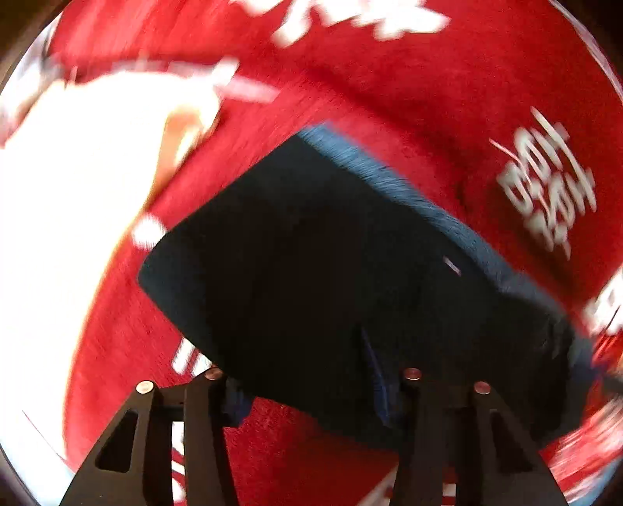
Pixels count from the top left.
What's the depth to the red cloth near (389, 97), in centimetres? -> About 17.2 cm from the camera.
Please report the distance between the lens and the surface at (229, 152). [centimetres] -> Looks like 17.0 cm.
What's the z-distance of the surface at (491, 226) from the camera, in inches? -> The surface at (491, 226) sits about 9.2 in away.
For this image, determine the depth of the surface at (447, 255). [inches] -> 6.3 in from the camera.
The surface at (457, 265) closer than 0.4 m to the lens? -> yes
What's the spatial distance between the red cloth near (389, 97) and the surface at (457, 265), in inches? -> Approximately 6.2 in.
